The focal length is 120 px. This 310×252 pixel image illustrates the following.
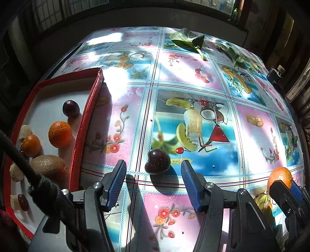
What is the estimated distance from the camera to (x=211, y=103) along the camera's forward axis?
171mm

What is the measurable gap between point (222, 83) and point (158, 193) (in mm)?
225

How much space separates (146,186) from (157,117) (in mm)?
87

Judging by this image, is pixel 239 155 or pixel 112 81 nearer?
pixel 239 155

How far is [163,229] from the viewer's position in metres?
0.09

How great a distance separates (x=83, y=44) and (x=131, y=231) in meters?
0.54

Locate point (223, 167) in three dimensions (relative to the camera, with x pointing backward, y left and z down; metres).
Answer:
(-0.127, -0.088, 0.045)

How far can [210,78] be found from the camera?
203 mm

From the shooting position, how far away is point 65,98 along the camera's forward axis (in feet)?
0.55

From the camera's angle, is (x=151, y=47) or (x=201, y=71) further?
(x=151, y=47)

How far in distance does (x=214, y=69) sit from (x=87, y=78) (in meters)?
0.27

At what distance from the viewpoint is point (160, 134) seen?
0.14m

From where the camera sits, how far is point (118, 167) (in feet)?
0.33

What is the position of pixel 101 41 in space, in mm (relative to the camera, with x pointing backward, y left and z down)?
(-293, 177, -305)

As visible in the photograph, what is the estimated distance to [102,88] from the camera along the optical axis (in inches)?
7.15

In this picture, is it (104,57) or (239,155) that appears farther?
(104,57)

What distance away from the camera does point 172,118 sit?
15.6 centimetres
